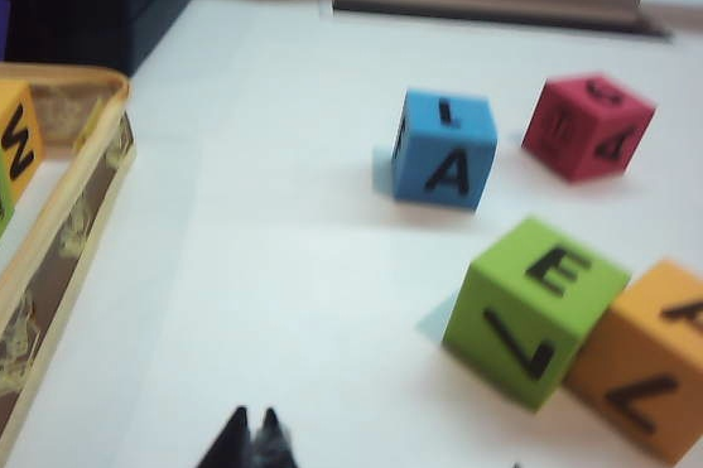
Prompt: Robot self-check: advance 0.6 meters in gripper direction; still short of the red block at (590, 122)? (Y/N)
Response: N

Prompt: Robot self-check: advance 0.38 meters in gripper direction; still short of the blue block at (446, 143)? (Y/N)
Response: N

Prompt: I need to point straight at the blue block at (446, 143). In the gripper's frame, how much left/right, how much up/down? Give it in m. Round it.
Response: It's 0.08 meters to the right and 0.05 meters down.

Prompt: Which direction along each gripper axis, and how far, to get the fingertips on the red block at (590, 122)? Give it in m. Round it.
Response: The TCP reaches the red block at (590, 122) after a tool-frame translation of 0.18 meters to the right, 0.05 meters down and 0.28 meters forward.

